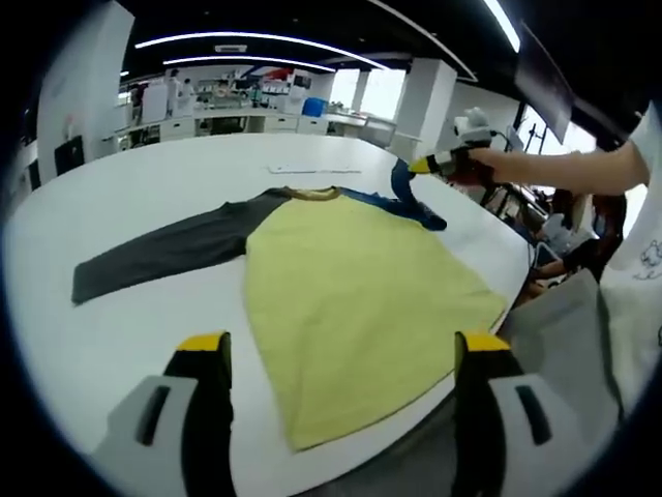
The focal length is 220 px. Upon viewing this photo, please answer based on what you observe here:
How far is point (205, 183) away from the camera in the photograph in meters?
0.417

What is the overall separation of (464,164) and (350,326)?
0.352 m

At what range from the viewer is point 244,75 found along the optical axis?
174.95 inches

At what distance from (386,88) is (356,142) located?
17.411 ft

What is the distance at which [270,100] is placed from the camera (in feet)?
15.907

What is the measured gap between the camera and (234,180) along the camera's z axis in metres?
0.454

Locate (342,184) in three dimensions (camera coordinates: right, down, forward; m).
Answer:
(0.004, -0.150, 0.556)

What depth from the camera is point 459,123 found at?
335 millimetres

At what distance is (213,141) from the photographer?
72.1 centimetres

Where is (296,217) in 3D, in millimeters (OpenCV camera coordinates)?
(-77, -42, 368)

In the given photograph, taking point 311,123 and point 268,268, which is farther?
point 311,123

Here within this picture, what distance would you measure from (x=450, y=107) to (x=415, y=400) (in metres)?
5.970

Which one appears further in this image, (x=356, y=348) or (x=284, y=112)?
(x=284, y=112)

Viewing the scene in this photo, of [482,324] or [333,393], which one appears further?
[482,324]

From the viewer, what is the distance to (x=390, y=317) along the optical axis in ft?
0.803

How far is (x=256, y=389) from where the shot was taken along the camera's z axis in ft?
0.486

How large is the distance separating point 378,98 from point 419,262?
6319 millimetres

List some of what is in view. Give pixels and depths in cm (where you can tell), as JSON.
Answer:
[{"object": "white table", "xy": [124, 196]}, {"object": "dark grey sleeve", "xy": [156, 254], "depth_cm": 22.6}, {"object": "brown collar", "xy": [310, 193], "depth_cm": 45.5}]
